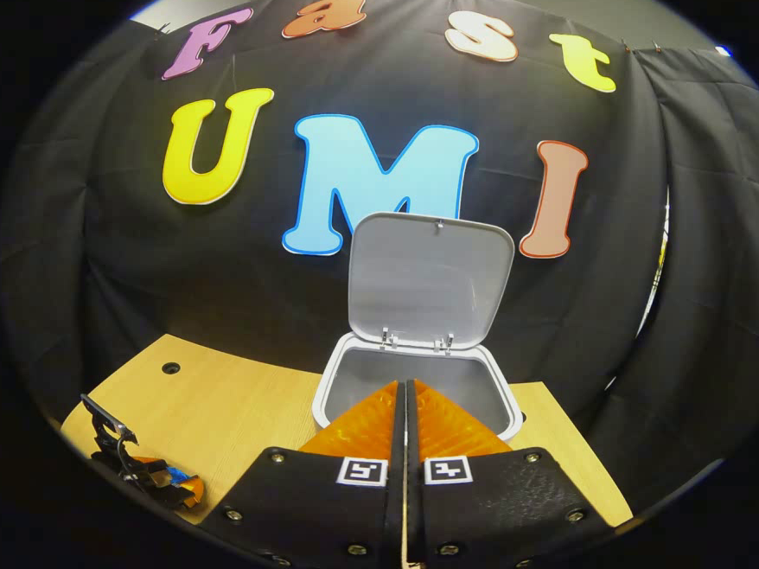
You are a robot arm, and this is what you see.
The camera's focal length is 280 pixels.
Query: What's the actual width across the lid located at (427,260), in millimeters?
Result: 190 mm.
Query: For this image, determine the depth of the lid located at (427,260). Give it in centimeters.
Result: 31.7 cm.
